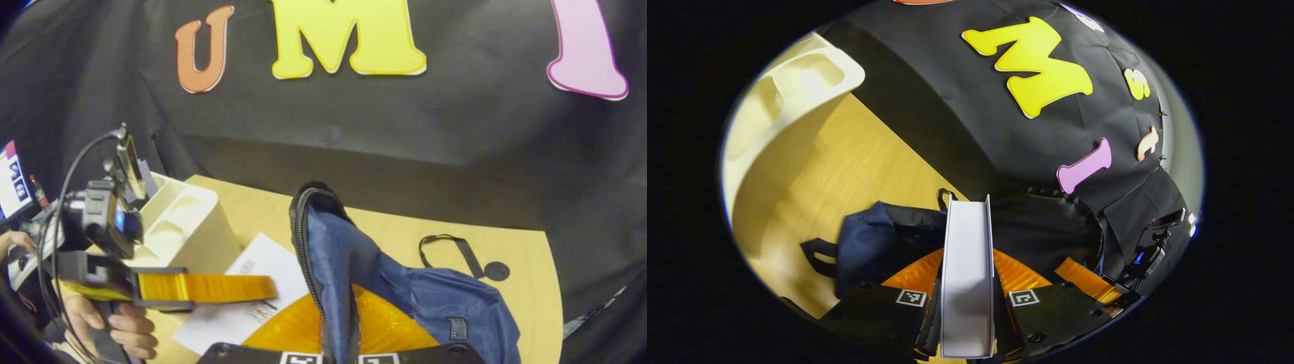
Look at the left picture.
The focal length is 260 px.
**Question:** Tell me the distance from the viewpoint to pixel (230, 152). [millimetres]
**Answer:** 784mm.

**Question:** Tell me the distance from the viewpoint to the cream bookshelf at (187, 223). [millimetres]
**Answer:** 383mm.

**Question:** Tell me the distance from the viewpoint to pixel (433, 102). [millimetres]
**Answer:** 434mm.

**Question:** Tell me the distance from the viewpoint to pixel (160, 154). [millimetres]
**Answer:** 999mm.

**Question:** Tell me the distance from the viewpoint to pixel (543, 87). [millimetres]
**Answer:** 310mm.

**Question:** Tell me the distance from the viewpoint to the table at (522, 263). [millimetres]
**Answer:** 395mm.

